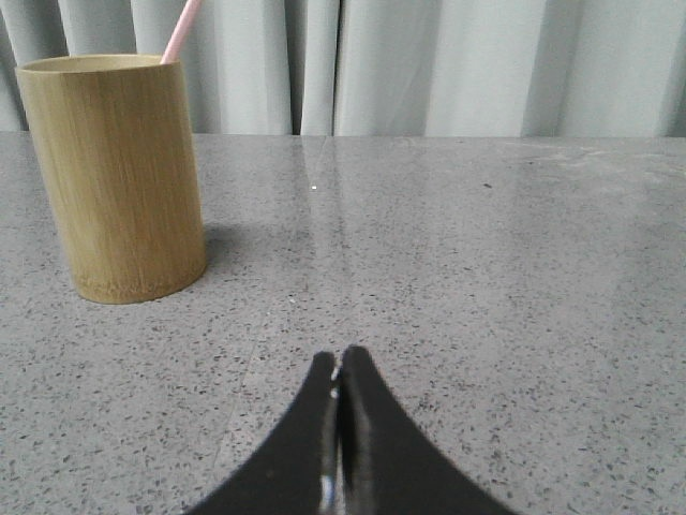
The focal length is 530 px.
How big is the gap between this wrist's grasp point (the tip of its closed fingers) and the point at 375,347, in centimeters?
15.0

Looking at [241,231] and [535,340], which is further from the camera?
[241,231]

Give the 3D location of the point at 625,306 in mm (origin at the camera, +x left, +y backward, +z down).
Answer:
(-160, -298, 34)

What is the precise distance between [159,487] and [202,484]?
0.049 feet

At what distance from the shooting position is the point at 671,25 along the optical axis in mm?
592

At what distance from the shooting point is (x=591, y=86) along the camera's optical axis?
64.2 cm

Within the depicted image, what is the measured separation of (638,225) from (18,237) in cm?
45.9

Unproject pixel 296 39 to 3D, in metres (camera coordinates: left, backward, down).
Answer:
(0.052, -0.641, -0.248)

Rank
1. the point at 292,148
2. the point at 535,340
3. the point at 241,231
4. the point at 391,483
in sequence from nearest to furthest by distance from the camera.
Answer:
1. the point at 391,483
2. the point at 535,340
3. the point at 241,231
4. the point at 292,148

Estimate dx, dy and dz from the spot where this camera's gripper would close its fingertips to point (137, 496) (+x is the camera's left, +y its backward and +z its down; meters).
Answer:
(0.074, -0.070, 0.056)

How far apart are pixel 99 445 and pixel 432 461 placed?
7.06 inches

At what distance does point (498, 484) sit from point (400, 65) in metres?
0.552

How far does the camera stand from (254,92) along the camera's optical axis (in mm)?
655

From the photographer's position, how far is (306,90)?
2.132 ft

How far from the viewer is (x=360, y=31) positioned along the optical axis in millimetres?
612

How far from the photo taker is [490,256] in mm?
356

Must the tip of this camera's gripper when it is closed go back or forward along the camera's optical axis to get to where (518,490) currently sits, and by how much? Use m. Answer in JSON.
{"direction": "forward", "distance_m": 0.072}

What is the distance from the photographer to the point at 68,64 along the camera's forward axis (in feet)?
0.992

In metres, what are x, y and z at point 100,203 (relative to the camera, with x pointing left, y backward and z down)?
(0.124, -0.274, -0.021)

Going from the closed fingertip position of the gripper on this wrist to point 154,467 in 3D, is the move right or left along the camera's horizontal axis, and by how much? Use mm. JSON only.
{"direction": "left", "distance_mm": 72}

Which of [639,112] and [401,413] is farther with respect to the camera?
[639,112]

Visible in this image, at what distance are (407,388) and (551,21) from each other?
526 millimetres

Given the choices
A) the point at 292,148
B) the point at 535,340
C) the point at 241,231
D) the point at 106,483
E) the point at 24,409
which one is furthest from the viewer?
the point at 292,148

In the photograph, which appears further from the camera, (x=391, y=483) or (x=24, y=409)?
(x=24, y=409)

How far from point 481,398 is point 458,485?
0.175m

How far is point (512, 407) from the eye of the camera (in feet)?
0.741

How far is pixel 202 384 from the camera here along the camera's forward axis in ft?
0.787
